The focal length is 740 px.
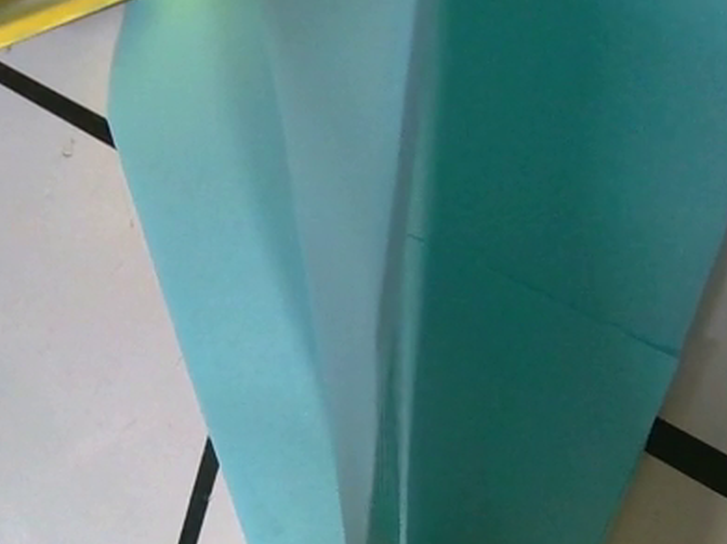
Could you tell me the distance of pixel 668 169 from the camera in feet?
0.239

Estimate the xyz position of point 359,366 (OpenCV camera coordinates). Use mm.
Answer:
(0, 12, 96)

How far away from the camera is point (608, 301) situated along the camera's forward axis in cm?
7.7

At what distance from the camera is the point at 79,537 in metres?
0.139

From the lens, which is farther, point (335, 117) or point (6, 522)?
point (6, 522)

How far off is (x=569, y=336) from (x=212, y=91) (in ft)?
0.207

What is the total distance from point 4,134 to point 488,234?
107 millimetres

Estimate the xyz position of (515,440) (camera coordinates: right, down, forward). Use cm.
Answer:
(1.8, 2.0, 8.4)

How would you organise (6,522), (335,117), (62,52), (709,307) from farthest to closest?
(6,522) → (62,52) → (335,117) → (709,307)

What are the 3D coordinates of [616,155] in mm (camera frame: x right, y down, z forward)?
(26, -12, 75)

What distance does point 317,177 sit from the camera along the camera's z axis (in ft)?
0.322

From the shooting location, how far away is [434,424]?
89 millimetres

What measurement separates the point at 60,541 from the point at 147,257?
0.215ft

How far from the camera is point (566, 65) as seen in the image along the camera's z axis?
7.7 centimetres

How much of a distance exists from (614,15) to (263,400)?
6.8 cm

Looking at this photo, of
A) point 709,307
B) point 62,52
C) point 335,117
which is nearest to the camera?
point 709,307

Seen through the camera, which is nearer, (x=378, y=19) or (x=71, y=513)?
(x=378, y=19)

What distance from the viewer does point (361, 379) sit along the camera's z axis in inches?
3.76

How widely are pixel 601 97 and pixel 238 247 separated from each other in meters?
0.055

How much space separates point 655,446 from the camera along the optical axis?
0.247ft

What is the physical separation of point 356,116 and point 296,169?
12 mm

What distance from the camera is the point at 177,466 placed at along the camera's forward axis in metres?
0.121

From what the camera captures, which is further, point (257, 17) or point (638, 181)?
point (257, 17)
